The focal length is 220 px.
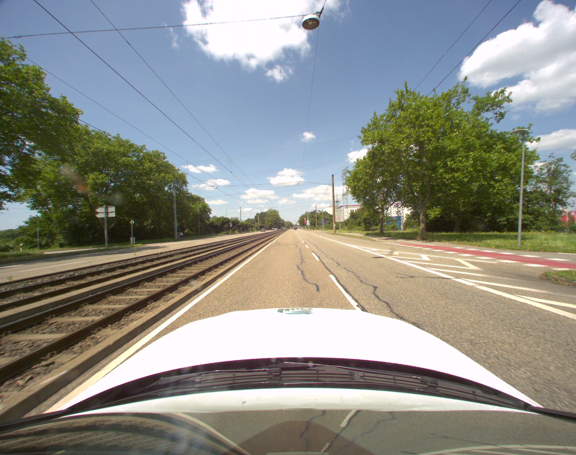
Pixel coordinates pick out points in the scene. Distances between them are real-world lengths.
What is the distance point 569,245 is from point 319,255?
43.8 feet

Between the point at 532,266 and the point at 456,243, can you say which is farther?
the point at 456,243

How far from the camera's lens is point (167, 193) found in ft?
140

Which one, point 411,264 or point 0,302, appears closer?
point 0,302

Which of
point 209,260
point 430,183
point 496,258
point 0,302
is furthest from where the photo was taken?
point 430,183

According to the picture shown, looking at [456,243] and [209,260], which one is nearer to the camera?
[209,260]

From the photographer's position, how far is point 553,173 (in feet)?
91.6

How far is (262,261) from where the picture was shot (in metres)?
9.91

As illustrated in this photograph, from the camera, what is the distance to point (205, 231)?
63.8 metres

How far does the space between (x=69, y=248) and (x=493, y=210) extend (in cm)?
6181

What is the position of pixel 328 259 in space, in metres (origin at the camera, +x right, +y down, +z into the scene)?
(1.71, 1.54, 10.07)

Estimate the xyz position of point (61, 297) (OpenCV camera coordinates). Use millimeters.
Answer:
(-5602, 1713, 5226)

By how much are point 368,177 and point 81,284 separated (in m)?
20.7

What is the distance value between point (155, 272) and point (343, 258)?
318 inches

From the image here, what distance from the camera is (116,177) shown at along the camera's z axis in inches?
1418

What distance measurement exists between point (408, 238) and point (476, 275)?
662 inches

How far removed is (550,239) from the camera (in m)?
15.1

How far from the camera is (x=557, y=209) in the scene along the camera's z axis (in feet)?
91.0

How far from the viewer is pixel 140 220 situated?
37.9m

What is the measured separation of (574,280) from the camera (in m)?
5.32

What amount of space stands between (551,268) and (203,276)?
37.7 feet

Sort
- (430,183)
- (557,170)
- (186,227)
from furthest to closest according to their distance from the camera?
(186,227) → (557,170) → (430,183)

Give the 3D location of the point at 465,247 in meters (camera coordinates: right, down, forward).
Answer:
(11.16, 1.33, 13.88)
